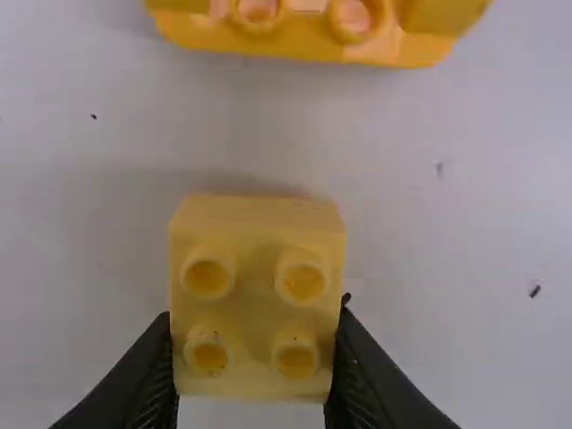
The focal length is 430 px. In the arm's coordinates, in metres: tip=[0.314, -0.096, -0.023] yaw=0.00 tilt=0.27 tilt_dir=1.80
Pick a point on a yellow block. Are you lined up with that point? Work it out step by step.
Yellow block: at (255, 295)
Where the gripper would land: (253, 332)
Gap right in the image ≈ 0.001 m
Gap up in the image ≈ 0.016 m
Image right, in the arm's axes = (cos(yaw), sin(yaw)) = (cos(0.00), sin(0.00)) = (1.000, 0.000)
Image up, in the arm's axes = (-sin(yaw), cos(yaw)) = (0.000, 1.000)
Move = gap right × image right + gap up × image up = 0.001 × (1.000, 0.000) + 0.016 × (0.000, 1.000) = (0.001, 0.016) m
Target = tip + move = (0.314, -0.096) + (0.001, 0.016) = (0.315, -0.080) m
Distance to move = √(0.001² + 0.016²) = 0.016 m
Lined up (within 0.02 m)? 0.016 < 0.02, so yes
